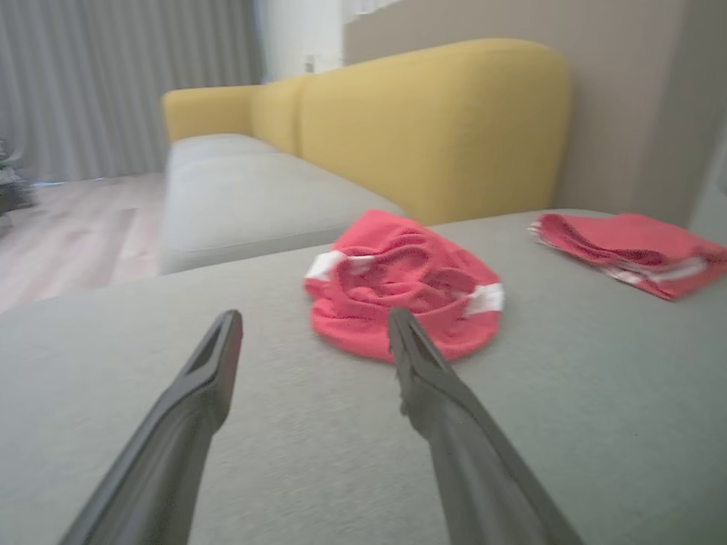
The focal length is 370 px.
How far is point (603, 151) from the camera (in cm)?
75.8
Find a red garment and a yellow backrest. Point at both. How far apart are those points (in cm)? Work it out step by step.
Red garment: at (394, 266), depth ≈ 36.2 cm
Yellow backrest: at (276, 97), depth ≈ 196.4 cm
Difference in the image plane ≈ 104.0 cm
Depth difference = 196.4 - 36.2 = 160.2 cm
Total distance = sqrt(difference in the image plane^2 + depth difference^2) = sqrt(104.0^2 + 160.2^2) = 191.0 cm
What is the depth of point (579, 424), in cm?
26.7
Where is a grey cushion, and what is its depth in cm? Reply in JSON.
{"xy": [633, 384], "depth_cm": 29.4}
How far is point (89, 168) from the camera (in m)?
3.46
